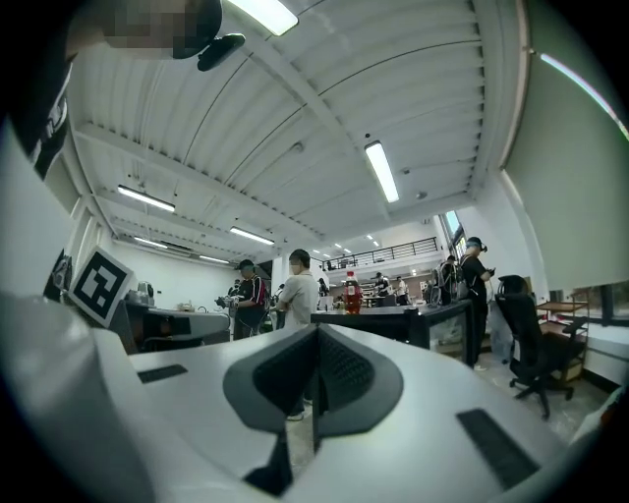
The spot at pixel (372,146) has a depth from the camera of 1.31m.
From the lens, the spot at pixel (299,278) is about 1.25m away.
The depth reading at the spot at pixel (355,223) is 3.65m.
